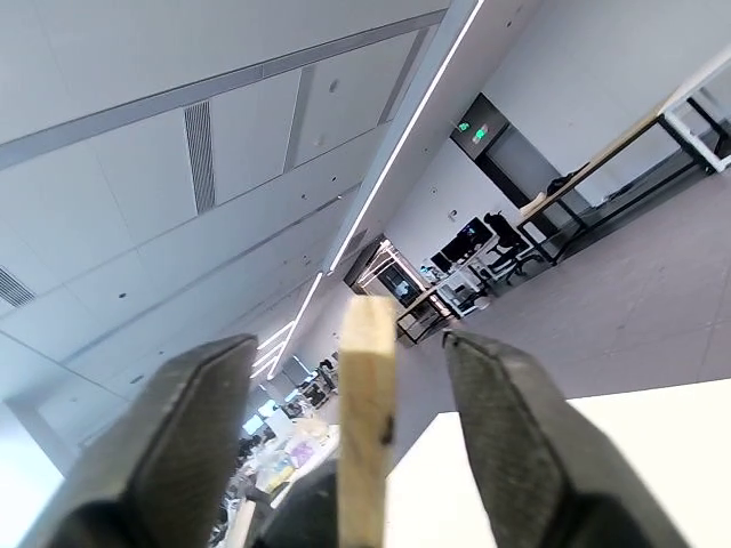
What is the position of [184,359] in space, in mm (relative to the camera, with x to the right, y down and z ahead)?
(-38, 13, 74)

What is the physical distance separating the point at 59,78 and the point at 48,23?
0.209 meters

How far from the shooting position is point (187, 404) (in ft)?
0.209

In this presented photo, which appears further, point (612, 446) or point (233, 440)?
point (233, 440)

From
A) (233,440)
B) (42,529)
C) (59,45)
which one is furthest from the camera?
(59,45)

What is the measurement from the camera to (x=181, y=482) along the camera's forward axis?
6.1 centimetres

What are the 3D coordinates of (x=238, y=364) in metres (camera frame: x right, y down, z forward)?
(-0.030, 0.016, 0.085)

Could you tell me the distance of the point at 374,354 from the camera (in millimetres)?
78

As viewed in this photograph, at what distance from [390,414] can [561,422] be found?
1.39 inches

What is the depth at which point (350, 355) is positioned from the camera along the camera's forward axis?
7.9 cm

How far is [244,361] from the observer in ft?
0.293

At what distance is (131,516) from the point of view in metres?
0.050

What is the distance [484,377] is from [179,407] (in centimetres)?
6.1

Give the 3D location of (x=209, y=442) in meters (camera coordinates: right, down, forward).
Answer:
(-0.031, 0.029, 0.070)

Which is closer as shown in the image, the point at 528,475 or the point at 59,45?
the point at 528,475

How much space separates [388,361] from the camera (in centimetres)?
7.8

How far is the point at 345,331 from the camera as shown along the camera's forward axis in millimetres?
85

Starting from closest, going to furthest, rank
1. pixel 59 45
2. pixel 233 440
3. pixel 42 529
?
pixel 42 529 < pixel 233 440 < pixel 59 45

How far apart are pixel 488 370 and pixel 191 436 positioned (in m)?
0.060

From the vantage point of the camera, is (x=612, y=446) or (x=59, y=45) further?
(x=59, y=45)

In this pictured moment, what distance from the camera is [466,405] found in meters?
0.088

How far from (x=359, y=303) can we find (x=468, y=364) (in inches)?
1.39
